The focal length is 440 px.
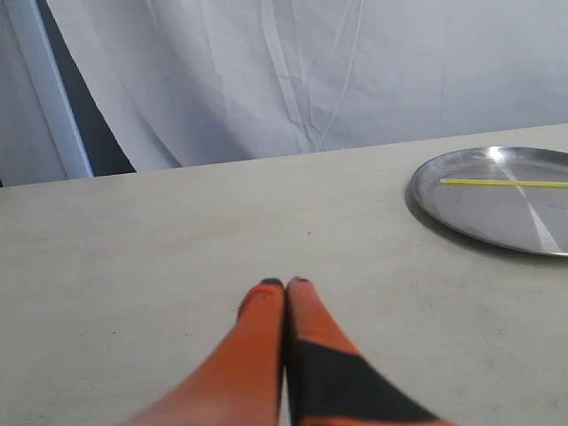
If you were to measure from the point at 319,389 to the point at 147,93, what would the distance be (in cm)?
75.3

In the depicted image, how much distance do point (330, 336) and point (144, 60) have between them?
0.730 meters

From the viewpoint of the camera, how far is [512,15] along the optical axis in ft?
2.421

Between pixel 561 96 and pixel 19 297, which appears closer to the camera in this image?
pixel 19 297

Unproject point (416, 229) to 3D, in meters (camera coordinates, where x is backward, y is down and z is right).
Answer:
(-0.476, 0.039, 0.146)

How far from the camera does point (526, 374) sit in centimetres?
30.7

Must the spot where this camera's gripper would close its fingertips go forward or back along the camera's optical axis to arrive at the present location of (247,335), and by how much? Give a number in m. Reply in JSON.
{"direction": "back", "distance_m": 0.035}

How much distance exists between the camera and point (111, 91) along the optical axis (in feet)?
2.470

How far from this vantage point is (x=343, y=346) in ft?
0.272

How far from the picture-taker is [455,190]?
1.779 feet

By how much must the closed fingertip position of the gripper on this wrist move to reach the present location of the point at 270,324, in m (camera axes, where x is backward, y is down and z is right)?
(0.030, -0.005, -0.004)

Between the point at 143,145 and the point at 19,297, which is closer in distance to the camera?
the point at 19,297

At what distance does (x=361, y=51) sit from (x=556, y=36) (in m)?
0.338

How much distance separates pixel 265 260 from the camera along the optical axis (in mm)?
449

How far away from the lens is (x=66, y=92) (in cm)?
77.6

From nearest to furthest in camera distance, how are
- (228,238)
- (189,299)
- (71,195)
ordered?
(189,299) → (228,238) → (71,195)

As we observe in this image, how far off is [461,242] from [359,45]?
425mm

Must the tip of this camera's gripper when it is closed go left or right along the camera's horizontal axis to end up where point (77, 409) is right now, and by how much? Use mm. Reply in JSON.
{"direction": "left", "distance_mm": 147}

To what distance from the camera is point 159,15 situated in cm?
70.1

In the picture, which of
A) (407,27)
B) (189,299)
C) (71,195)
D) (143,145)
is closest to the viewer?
(189,299)

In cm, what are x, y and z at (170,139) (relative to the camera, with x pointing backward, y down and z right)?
(-79.4, -9.7, -20.3)

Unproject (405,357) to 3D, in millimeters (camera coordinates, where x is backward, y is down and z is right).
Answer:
(-328, 122, 91)

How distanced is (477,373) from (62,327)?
0.339 meters

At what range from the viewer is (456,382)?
0.306m

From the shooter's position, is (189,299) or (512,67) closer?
(189,299)

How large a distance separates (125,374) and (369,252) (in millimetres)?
248

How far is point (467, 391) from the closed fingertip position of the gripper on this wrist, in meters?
0.241
